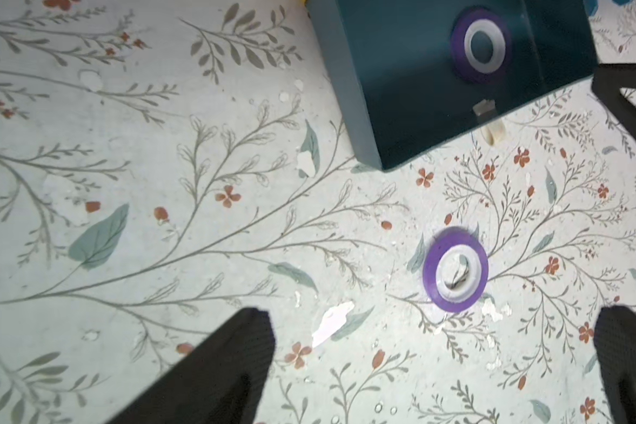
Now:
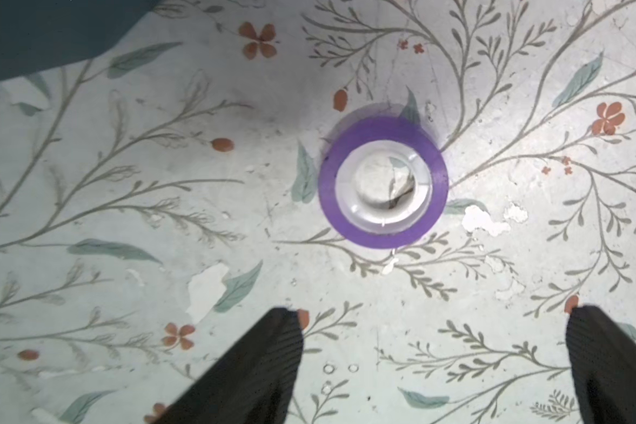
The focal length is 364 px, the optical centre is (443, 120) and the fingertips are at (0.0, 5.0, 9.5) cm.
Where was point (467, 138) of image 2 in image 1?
[495, 257]
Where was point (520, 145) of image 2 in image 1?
[516, 268]
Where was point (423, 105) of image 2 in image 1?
[481, 233]
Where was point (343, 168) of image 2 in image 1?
[443, 256]
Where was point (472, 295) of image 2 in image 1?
[475, 362]
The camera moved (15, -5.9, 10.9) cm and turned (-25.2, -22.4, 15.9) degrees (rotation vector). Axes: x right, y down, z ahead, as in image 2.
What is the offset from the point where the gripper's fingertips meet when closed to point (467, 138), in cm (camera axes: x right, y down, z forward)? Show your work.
Same point in image 1: (495, 257)
Lens distortion: small
Corrected for the turn = (495, 257) rotated by (25.2, 22.4, -15.9) degrees = (668, 56)
Shift in x = 668 - 467 = 201 px
Pixels from centre = 668 - 443 = 225 px
Depth = (focal length × move right - pixels from centre × move ahead) / shift = (364 × 15 - 225 × 10.9) / 201 = (5460 - 2452.5) / 201 = 3007.5 / 201 = 15.0 cm
Right of the camera = (x - centre x) × depth / focal length = (467 - 443) × 15.0 / 364 = 1.0 cm
Down from the camera = (y - centre y) × depth / focal length = (138 - 120) × 15.0 / 364 = 0.7 cm
Offset = (right, down, depth) - fingertips = (1.0, 0.7, 15.0) - (0.0, 5.0, 9.5) = (1.0, -4.3, 5.5) cm
Between the fingers? no
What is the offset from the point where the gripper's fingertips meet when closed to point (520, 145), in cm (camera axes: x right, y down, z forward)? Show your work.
Same point in image 1: (516, 268)
Lens distortion: small
Corrected for the turn = (516, 268) rotated by (25.2, 22.4, -15.9) degrees = (697, 62)
Shift in x = 697 - 520 = 177 px
Pixels from centre = 697 - 443 = 254 px
Depth = (focal length × move right - pixels from centre × move ahead) / shift = (364 × 15 - 254 × 10.9) / 177 = (5460 - 2768.6) / 177 = 2691.4 / 177 = 15.2 cm
Right of the camera = (x - centre x) × depth / focal length = (520 - 443) × 15.2 / 364 = 3.2 cm
Down from the camera = (y - centre y) × depth / focal length = (145 - 120) × 15.2 / 364 = 1.0 cm
Offset = (right, down, depth) - fingertips = (3.2, 1.0, 15.2) - (0.0, 5.0, 9.5) = (3.2, -4.0, 5.7) cm
Between the fingers? no
